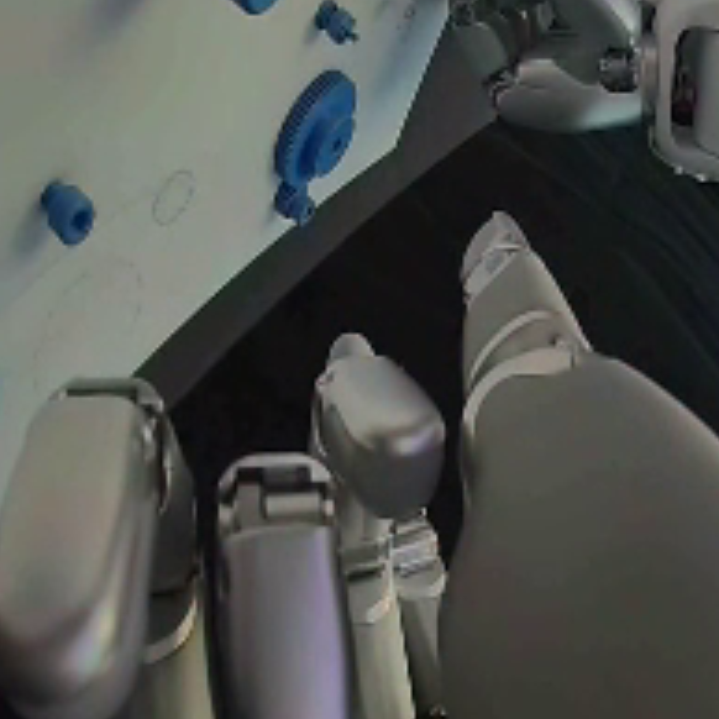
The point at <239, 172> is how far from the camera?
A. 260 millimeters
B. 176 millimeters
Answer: A
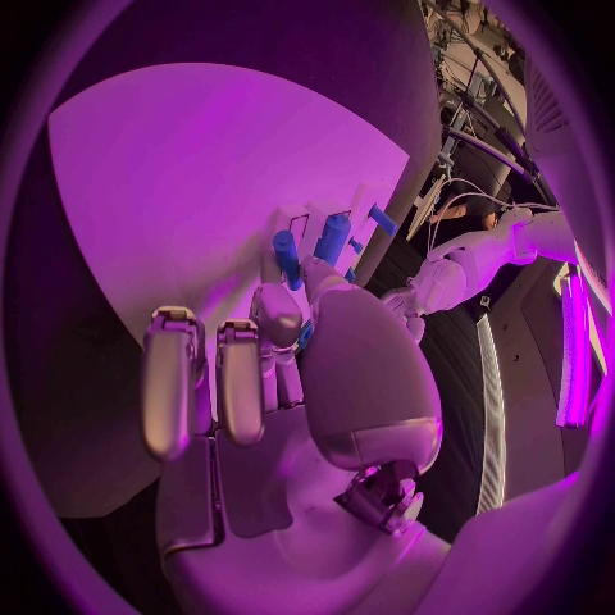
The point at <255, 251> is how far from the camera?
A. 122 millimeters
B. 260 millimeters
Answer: A
